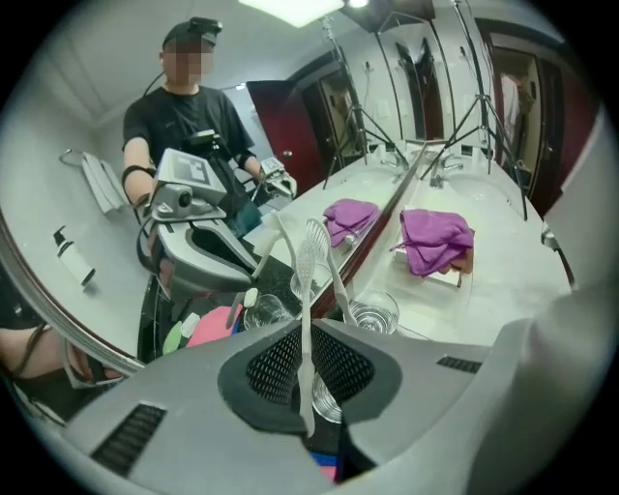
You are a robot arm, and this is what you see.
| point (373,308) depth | 258 mm. |
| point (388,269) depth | 286 mm. |
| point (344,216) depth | 369 mm. |
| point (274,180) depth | 537 mm. |
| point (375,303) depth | 267 mm. |
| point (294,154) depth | 1504 mm. |
